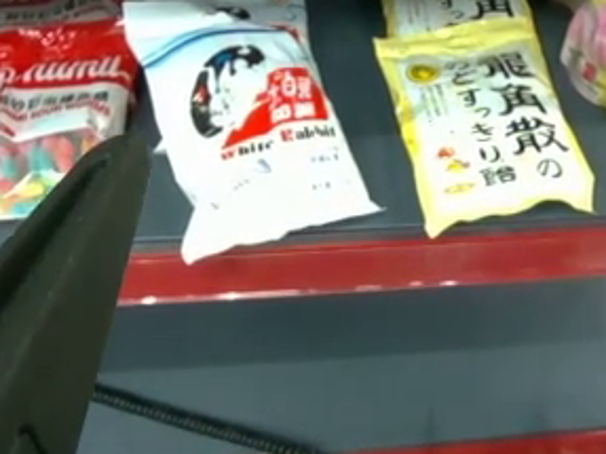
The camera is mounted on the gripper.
the yellow bag at 499,159 physical width	4.7 inches
distance from camera to the yellow bag at 499,159	19.0 inches
